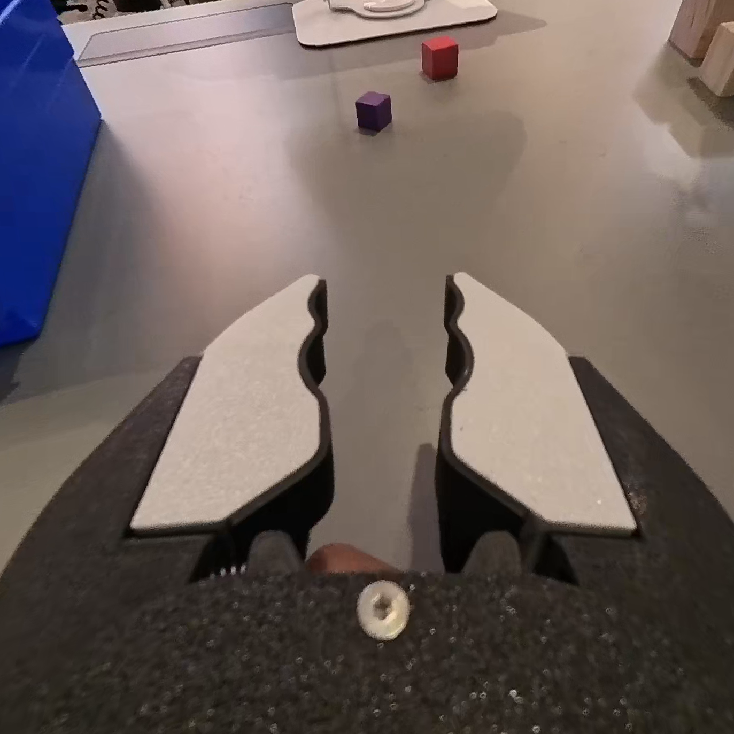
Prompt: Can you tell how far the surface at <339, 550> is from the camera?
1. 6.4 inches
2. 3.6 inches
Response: 1. 6.4 inches

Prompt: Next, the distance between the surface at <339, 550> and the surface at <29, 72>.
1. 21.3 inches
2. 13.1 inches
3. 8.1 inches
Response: 2. 13.1 inches

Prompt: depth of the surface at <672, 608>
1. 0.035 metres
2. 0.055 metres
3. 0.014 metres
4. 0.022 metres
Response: 2. 0.055 metres

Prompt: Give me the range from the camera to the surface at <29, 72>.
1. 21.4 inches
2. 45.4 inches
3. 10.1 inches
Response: 3. 10.1 inches

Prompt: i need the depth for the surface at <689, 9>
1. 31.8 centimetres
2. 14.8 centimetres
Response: 1. 31.8 centimetres

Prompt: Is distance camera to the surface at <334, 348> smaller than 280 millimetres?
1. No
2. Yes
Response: 2. Yes

